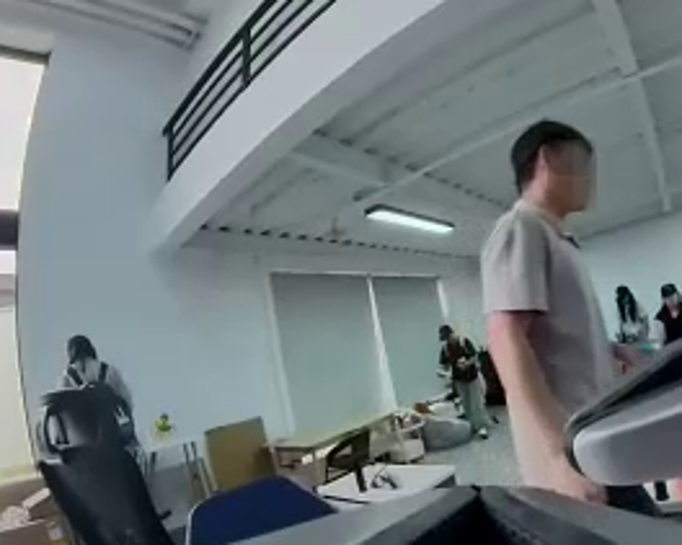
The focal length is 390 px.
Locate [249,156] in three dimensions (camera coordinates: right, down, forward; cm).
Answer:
(-54.0, -66.1, 229.9)

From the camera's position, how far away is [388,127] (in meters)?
2.594

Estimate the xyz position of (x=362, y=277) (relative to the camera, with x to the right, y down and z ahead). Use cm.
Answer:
(27.4, 6.5, 507.8)

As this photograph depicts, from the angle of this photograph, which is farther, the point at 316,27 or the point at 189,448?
the point at 189,448

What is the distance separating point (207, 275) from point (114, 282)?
84.2 cm

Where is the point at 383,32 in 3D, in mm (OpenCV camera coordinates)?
(126, -1003, 1515)

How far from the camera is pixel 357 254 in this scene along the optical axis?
16.733 ft

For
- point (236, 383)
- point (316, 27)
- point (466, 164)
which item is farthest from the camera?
point (236, 383)

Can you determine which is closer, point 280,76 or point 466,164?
point 280,76

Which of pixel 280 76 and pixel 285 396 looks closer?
pixel 280 76

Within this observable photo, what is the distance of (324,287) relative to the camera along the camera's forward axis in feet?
15.370

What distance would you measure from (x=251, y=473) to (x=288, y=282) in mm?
1981

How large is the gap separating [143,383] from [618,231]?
5084 mm

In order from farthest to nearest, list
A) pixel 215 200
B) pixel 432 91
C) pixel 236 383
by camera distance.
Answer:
pixel 236 383
pixel 215 200
pixel 432 91

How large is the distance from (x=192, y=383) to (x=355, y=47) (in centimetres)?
299.3

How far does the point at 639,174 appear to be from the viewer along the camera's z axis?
10.367 feet

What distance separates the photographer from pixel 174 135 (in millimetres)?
3790

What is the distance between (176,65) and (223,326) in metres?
2.808

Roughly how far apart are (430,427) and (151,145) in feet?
13.628

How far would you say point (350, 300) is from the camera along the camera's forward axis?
15.963 ft

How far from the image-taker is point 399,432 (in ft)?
13.192

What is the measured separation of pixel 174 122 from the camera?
3784mm

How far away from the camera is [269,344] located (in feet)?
13.306
